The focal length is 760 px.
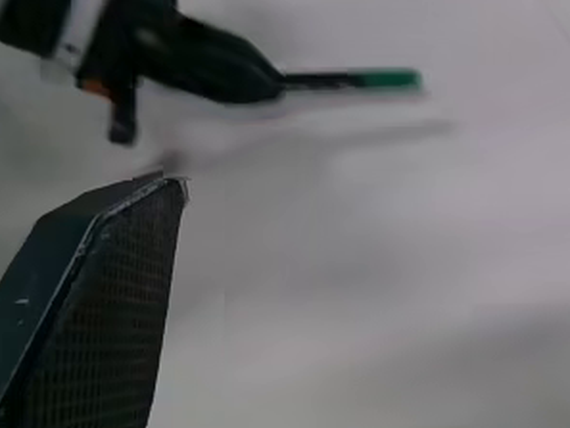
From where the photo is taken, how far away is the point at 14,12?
344 mm

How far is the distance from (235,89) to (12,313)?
339 millimetres

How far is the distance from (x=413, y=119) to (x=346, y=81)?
45 millimetres

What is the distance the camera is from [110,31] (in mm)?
355

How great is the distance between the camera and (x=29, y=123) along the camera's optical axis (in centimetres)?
40.8

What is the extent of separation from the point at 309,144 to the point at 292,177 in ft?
0.081

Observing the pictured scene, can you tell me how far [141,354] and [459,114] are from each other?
1.188 feet

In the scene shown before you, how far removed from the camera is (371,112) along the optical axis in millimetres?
420

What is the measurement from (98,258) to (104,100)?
1.177 feet

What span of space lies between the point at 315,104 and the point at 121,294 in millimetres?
349

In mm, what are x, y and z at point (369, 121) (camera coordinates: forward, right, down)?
(415, 47, -51)

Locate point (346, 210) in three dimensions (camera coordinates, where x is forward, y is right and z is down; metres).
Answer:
(0.376, 0.031, -0.002)

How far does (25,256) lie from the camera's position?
74mm

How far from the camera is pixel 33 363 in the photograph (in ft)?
0.207

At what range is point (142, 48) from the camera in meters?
0.368

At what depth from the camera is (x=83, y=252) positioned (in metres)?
0.073

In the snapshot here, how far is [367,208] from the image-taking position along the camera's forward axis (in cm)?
37.8

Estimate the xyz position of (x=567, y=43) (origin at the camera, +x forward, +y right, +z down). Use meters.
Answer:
(0.469, 0.182, -0.110)
